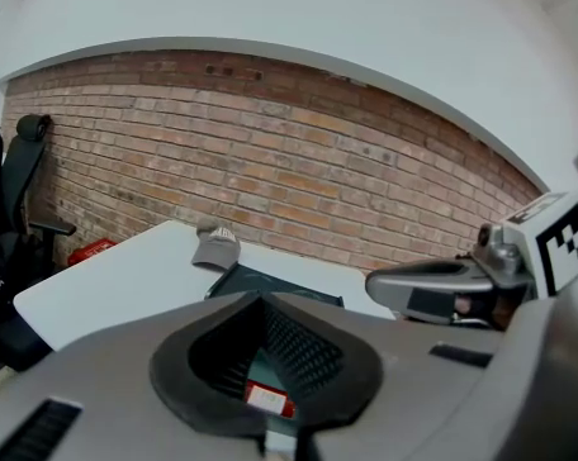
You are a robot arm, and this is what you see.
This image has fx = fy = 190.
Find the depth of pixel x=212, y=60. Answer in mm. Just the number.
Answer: 508
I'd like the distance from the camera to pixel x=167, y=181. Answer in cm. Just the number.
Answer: 64.4
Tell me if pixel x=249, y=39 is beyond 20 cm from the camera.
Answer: yes
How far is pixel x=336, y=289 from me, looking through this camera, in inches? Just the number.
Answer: 24.0
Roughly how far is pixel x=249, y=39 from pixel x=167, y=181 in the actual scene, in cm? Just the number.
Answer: 59.4
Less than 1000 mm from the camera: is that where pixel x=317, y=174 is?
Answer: yes
